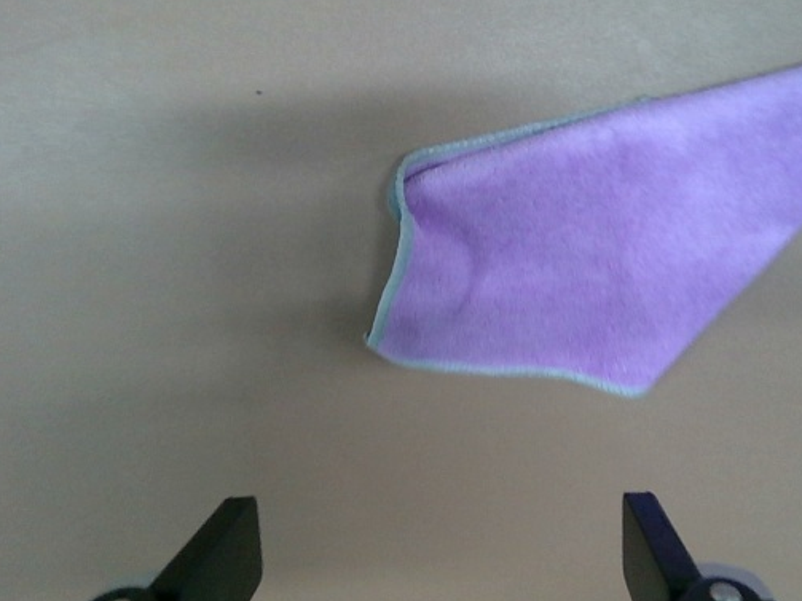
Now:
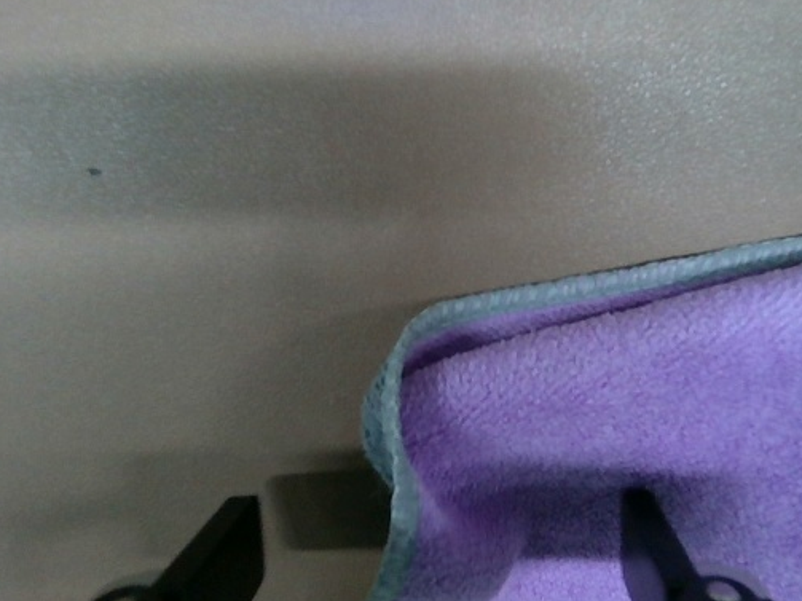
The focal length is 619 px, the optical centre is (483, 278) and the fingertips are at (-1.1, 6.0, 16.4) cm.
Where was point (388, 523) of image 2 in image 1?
[399, 240]
